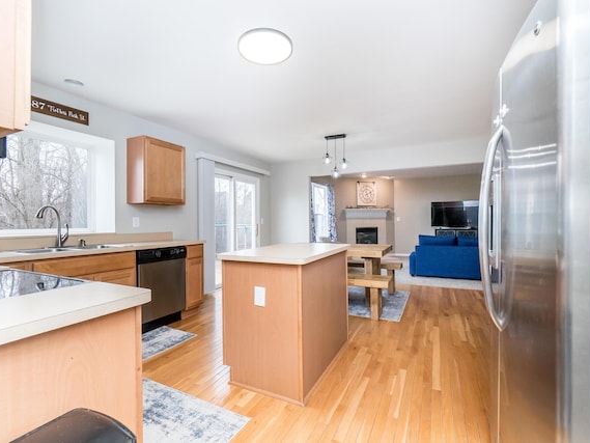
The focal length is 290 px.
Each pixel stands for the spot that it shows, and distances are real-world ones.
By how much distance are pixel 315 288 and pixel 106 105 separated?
9.74 ft

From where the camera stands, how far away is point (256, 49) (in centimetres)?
202

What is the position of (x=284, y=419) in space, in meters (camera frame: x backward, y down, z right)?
(-1.67, 1.14, -0.06)

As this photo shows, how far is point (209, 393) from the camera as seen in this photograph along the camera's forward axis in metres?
1.91

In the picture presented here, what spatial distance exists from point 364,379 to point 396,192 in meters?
7.59

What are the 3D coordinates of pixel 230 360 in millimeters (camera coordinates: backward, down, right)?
(-2032, 972, -451)

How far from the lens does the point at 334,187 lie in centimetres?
868

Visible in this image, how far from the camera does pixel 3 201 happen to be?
2.52m

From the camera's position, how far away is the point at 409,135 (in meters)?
4.40

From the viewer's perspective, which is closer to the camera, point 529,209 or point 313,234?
point 529,209

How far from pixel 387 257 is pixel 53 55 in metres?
7.85

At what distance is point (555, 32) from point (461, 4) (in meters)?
1.38

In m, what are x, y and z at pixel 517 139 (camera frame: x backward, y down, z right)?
(-0.93, -0.26, 0.69)

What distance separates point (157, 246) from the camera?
119 inches

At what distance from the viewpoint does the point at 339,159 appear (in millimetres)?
5581

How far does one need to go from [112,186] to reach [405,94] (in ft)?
10.7

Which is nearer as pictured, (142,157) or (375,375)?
(375,375)

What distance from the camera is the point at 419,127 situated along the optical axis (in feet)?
13.2

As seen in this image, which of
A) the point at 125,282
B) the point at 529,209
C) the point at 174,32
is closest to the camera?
the point at 529,209

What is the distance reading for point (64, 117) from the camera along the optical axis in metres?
2.76

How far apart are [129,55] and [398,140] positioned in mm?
3826

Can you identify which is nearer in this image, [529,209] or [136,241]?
[529,209]

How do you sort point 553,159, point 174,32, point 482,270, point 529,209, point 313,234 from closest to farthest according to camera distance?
point 553,159 → point 529,209 → point 482,270 → point 174,32 → point 313,234
